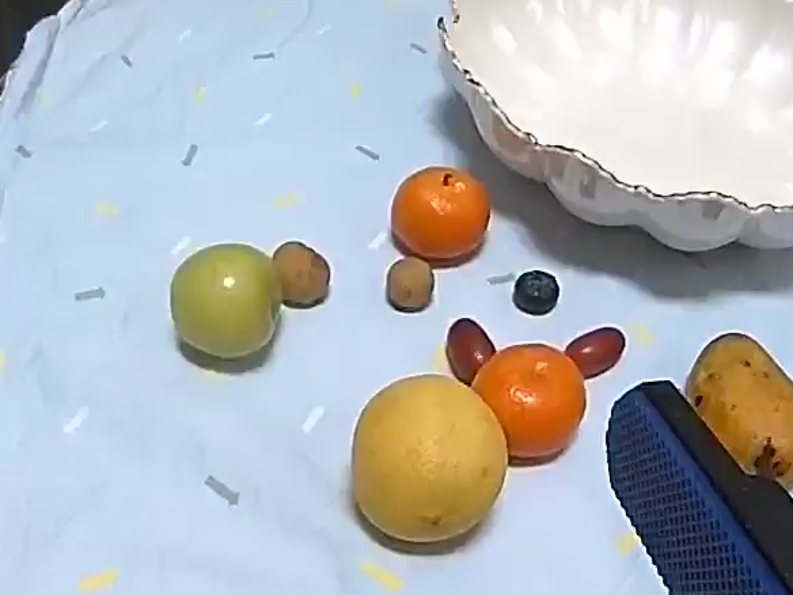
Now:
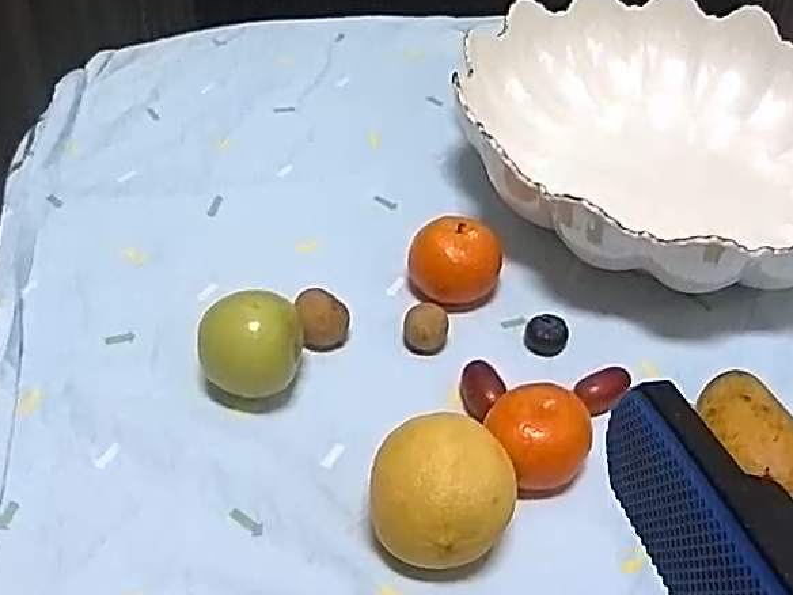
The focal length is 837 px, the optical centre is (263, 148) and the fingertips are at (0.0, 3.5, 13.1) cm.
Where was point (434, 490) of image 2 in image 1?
[420, 461]
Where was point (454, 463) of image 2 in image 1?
[441, 434]
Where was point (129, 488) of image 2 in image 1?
[100, 456]
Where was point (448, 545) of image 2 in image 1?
[435, 519]
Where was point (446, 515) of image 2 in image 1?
[433, 488]
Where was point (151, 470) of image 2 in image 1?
[122, 437]
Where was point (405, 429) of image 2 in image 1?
[389, 394]
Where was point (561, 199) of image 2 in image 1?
[553, 150]
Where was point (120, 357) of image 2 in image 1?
[90, 315]
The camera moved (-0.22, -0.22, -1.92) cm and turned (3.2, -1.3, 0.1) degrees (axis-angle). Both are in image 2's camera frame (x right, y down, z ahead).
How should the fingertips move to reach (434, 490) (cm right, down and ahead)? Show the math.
Match in image 1: (420, 461)
Lens distortion: too large to triangulate
Estimated depth ~ 26.1 cm
Right of the camera ~ 5.8 cm
Down from the camera ~ 11.5 cm
Offset = (right, down, depth) - fingertips = (5.8, 11.5, 26.1) - (0.0, 3.5, 13.1) = (5.8, 8.0, 13.0) cm
Between the fingers? no
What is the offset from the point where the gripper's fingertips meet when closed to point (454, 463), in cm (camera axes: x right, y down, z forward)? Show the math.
Match in image 1: (441, 434)
Lens distortion: too large to triangulate
Estimated depth ~ 26.6 cm
Right of the camera ~ 6.5 cm
Down from the camera ~ 10.7 cm
Offset = (right, down, depth) - fingertips = (6.5, 10.7, 26.6) - (0.0, 3.5, 13.1) = (6.5, 7.2, 13.5) cm
Between the fingers? no
